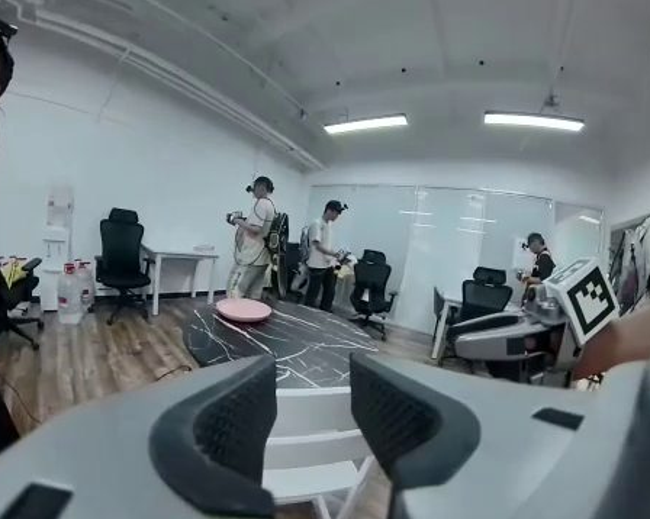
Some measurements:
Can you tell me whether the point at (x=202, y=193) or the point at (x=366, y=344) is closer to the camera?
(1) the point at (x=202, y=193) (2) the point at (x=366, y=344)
(2) the point at (x=366, y=344)
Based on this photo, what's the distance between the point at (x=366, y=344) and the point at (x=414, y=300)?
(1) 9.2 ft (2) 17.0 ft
(1) 9.2 ft
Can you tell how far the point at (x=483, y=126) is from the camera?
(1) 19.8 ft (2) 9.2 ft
(2) 9.2 ft
